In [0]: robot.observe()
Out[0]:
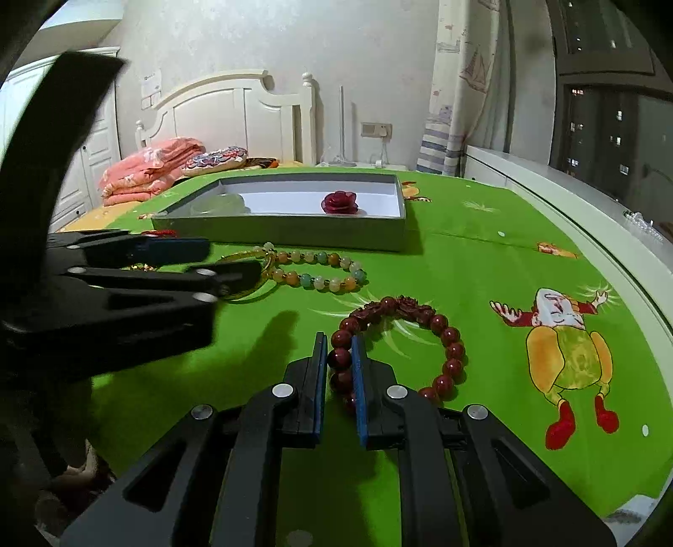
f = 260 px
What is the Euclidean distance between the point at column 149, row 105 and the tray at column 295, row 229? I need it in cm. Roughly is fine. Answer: 232
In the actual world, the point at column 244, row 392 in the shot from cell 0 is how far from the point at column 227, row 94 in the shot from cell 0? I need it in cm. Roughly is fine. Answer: 179
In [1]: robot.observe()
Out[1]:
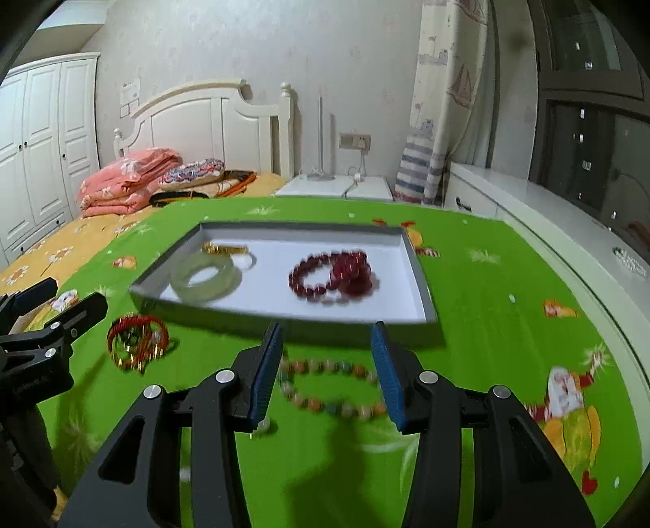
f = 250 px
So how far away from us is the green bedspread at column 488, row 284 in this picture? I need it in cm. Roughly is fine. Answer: 26
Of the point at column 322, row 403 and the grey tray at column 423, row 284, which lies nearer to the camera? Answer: point at column 322, row 403
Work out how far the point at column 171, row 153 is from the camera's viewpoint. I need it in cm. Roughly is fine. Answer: 130
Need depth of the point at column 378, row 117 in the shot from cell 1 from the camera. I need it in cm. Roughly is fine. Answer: 119
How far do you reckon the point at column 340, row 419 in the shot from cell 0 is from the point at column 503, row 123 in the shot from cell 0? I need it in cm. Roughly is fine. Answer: 111
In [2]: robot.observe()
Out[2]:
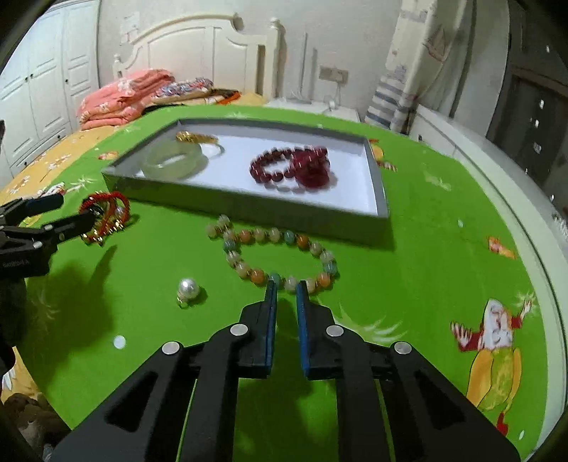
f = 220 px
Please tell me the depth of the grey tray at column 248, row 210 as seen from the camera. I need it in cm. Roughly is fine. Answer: 17
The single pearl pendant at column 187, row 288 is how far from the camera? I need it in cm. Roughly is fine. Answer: 13
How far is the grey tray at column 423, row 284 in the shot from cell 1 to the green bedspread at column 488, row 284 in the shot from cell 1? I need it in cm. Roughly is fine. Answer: 12
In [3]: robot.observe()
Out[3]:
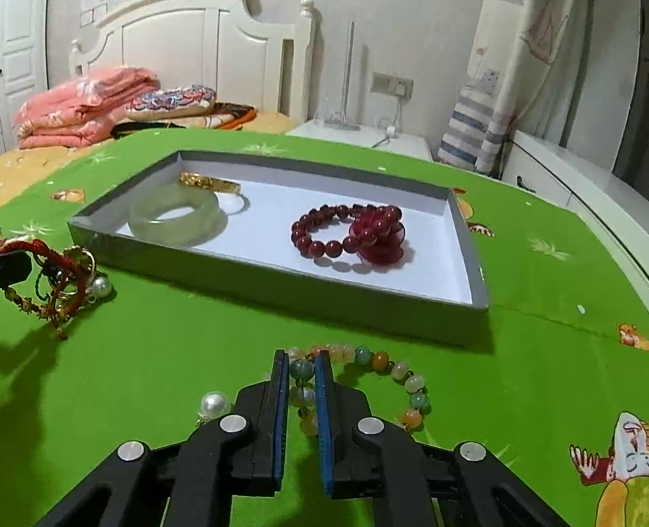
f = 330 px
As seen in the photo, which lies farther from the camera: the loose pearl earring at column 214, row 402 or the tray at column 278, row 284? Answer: tray
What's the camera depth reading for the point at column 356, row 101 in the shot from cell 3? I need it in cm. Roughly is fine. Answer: 131
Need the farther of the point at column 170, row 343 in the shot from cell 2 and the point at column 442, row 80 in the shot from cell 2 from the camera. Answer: point at column 442, row 80 in the shot from cell 2
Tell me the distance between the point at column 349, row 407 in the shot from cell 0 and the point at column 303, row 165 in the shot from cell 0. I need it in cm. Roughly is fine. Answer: 148
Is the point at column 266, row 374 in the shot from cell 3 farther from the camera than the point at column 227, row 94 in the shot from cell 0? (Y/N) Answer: N
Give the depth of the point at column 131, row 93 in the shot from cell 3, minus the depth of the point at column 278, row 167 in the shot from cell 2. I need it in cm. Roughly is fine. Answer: 96
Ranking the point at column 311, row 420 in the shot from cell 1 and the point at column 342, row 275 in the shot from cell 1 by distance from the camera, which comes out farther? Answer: point at column 342, row 275 in the shot from cell 1
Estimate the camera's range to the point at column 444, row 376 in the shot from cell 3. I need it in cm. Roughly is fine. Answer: 16
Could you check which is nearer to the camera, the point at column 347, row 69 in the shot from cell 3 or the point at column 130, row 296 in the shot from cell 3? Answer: point at column 130, row 296 in the shot from cell 3
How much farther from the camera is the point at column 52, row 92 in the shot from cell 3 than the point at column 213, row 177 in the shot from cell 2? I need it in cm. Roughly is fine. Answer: 79
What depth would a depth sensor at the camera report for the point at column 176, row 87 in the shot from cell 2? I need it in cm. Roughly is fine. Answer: 89
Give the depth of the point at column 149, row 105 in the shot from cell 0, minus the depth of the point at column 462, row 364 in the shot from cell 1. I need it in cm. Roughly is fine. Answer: 116
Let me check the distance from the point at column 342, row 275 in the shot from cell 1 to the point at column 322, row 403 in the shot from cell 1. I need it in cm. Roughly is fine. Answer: 12
